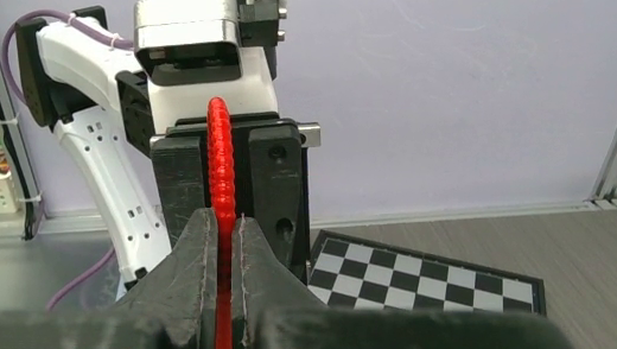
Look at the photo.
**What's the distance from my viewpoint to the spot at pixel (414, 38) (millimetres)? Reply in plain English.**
Along the camera's viewing axis, the spot at pixel (414, 38) is 795 mm out.

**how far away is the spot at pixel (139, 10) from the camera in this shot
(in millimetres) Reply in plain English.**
The camera sees the spot at pixel (139, 10) at a depth of 197 mm.

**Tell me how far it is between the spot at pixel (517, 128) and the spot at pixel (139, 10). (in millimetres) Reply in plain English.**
The spot at pixel (139, 10) lies at a distance from the spot at pixel (517, 128) of about 827 mm.

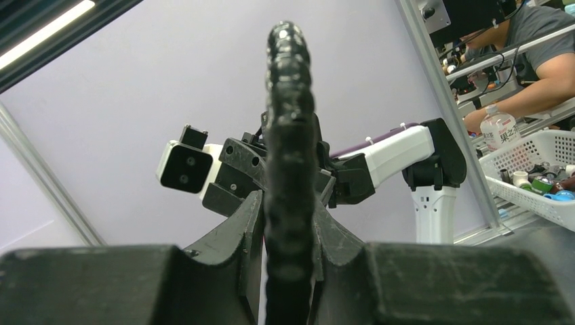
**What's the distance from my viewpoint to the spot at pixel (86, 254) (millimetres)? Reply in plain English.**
Along the camera's viewing axis, the spot at pixel (86, 254) is 34 mm out.

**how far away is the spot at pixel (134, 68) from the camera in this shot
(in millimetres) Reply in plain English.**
The camera sees the spot at pixel (134, 68) at a depth of 725 mm.

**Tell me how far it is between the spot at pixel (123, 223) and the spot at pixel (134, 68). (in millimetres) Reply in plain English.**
The spot at pixel (134, 68) lies at a distance from the spot at pixel (123, 223) of about 433 mm.

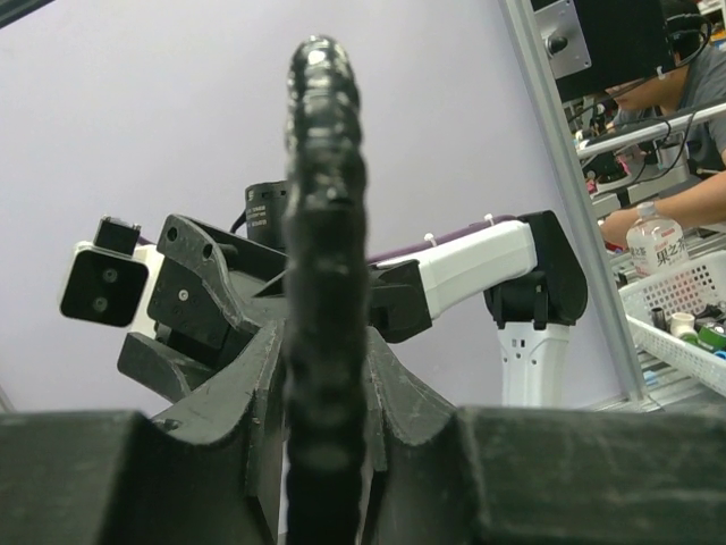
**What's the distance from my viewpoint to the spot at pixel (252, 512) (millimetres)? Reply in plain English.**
Along the camera's viewing axis, the spot at pixel (252, 512) is 80 mm out.

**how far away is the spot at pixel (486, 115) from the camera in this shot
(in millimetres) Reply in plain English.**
The camera sees the spot at pixel (486, 115) at a depth of 733 mm.

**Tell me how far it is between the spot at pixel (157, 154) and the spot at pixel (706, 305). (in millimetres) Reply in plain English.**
The spot at pixel (706, 305) lies at a distance from the spot at pixel (157, 154) of about 1033 mm.

